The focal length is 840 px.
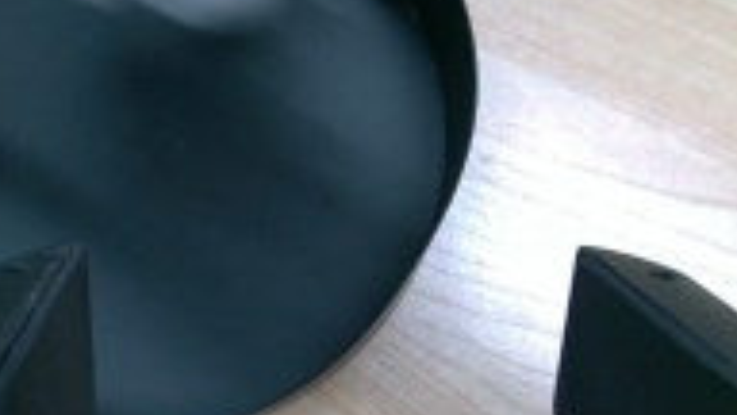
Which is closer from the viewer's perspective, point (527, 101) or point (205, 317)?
point (205, 317)

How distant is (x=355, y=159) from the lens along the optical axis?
0.204 meters

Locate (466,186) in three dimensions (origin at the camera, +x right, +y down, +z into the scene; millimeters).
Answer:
(23, -5, 206)

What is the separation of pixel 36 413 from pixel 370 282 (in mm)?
122

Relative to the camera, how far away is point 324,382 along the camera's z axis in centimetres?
18.9

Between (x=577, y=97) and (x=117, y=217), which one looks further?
(x=577, y=97)

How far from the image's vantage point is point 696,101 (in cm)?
21.7

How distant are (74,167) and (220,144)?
0.036 m

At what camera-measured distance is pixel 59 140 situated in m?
0.199

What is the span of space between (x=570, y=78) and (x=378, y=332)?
0.261 ft

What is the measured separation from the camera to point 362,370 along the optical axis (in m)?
0.191

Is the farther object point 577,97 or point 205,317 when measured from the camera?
point 577,97

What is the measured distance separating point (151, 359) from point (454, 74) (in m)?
0.099

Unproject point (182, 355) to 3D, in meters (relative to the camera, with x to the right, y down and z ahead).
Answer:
(-0.043, 0.034, 0.187)

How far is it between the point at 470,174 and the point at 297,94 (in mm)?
46

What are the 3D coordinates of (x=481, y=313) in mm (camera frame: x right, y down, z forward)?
(26, 25, 197)

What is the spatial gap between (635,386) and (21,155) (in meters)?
0.157

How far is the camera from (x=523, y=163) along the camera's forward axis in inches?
8.24

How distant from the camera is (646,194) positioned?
209 mm

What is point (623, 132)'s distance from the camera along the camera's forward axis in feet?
0.701

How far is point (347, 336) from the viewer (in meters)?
0.191
